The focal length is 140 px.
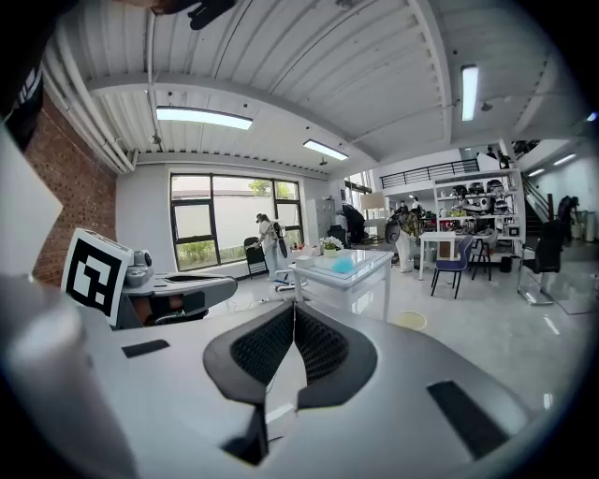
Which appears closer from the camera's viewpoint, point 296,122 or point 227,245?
point 296,122

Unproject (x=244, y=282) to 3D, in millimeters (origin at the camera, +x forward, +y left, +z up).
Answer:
(3027, 1178, -1097)

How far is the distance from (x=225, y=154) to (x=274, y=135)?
1279 millimetres

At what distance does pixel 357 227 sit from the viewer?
182.97 inches

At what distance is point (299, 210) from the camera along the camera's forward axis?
4.623 metres

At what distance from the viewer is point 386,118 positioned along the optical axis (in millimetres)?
1856

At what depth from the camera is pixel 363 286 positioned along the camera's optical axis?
1040mm

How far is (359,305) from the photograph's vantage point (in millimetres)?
1694

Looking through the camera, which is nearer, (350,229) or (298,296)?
(298,296)

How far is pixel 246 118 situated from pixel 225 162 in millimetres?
1652

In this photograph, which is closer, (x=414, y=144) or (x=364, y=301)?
(x=364, y=301)

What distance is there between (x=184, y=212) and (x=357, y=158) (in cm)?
474.9

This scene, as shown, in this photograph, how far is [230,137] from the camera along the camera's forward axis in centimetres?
223.4

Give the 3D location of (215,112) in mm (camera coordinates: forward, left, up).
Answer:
(1248, 970, 1461)

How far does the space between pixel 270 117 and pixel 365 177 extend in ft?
15.454

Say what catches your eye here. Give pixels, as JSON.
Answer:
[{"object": "person", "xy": [267, 244]}, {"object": "glass-topped table", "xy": [369, 265]}, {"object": "pale bin", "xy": [410, 321]}]

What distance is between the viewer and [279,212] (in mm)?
4192

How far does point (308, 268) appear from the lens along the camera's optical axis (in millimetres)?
1053
